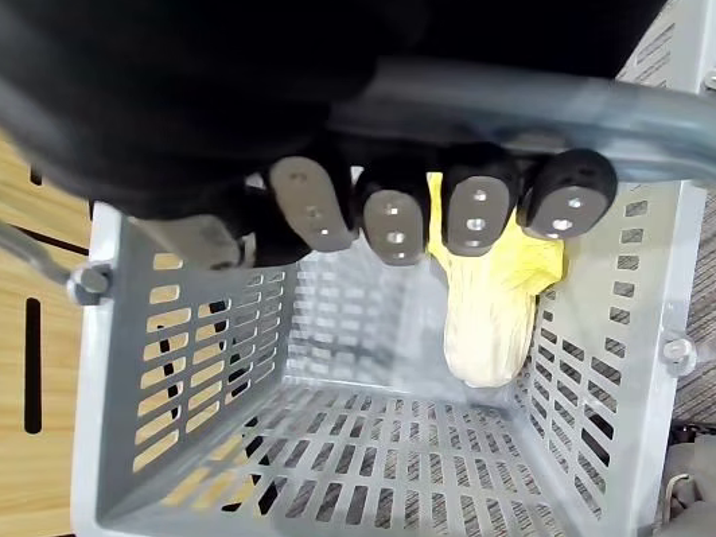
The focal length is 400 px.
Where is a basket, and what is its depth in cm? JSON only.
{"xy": [275, 417], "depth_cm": 29.1}
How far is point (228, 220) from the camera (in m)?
0.084
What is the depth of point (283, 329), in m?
0.349
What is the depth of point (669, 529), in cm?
15.9
